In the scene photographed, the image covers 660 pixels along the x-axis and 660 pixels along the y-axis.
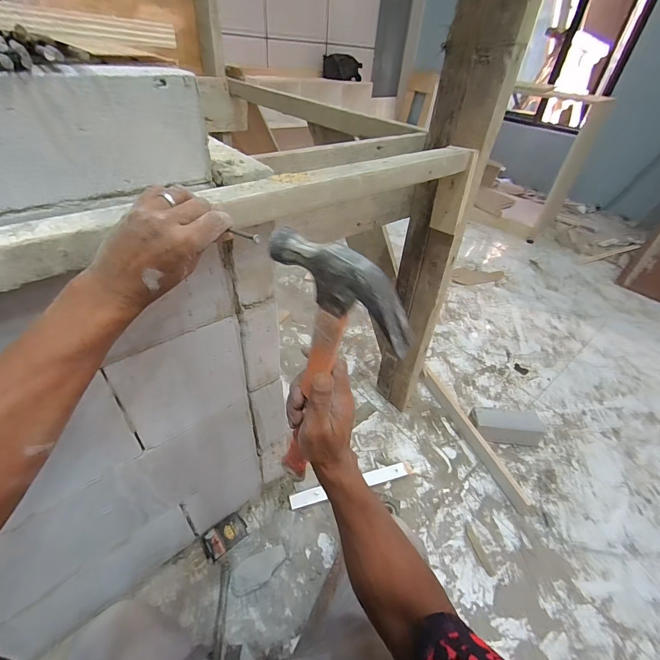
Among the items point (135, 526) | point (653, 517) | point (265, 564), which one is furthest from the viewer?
point (653, 517)

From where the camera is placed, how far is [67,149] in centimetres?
30.9

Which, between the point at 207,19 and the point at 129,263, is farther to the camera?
the point at 207,19

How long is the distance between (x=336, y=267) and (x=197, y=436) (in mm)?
520

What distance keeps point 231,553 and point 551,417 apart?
1.06 m

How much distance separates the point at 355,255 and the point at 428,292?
63.7 cm

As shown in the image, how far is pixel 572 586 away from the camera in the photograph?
795 mm

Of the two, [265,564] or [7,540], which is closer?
[7,540]

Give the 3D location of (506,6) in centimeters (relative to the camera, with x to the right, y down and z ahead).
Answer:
(26.8, -49.1, 51.6)

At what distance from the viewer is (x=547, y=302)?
1668 mm

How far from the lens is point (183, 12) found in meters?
1.12

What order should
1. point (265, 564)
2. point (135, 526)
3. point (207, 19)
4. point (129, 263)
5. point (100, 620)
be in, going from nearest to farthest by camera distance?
point (129, 263), point (100, 620), point (135, 526), point (265, 564), point (207, 19)

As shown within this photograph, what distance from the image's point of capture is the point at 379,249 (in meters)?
1.00

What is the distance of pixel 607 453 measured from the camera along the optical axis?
106.7 centimetres

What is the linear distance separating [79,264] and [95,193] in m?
0.09

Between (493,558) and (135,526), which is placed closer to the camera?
(135,526)

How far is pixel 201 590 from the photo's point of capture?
745 mm

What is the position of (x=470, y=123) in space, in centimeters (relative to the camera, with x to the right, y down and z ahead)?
(25.6, -37.6, 62.0)

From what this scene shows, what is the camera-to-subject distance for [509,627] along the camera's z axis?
0.73 metres

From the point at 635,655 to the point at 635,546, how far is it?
24.9 cm

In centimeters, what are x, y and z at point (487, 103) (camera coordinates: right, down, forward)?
(27.2, -39.0, 58.6)

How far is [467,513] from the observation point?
90.9 cm

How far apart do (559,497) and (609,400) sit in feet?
1.66
